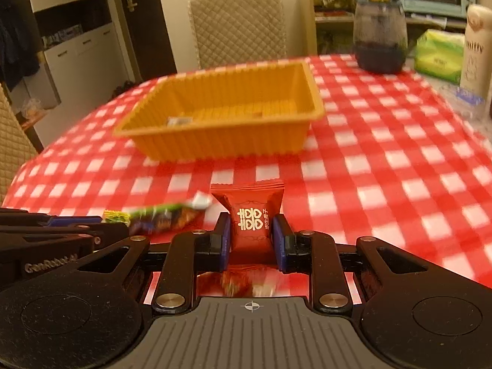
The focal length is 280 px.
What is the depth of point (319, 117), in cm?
30.3
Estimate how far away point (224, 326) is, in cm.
5.0
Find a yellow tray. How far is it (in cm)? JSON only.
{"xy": [243, 96], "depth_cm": 50.3}
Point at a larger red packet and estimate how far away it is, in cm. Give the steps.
Pixel: (251, 205)
Opposite edges: (246, 185), (253, 264)
Apparent size = √((253 - 246)² + (264 - 185)²) = 79 px
Actual size ≈ 4.1 cm
Distance from the camera = focal length × actual size / apparent size = 280 × 4.1 / 79 = 14.5 cm
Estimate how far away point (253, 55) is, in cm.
126.7
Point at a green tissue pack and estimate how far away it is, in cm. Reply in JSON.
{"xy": [439, 50], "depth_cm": 50.7}
